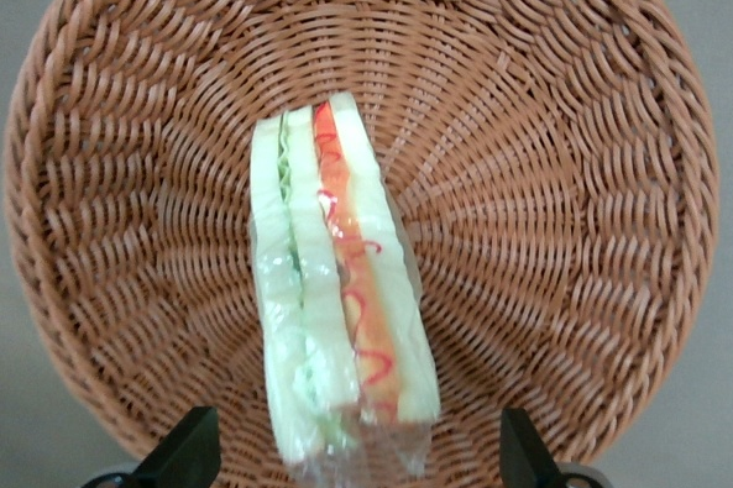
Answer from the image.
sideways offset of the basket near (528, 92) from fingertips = Right by 7cm
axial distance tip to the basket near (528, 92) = 9cm
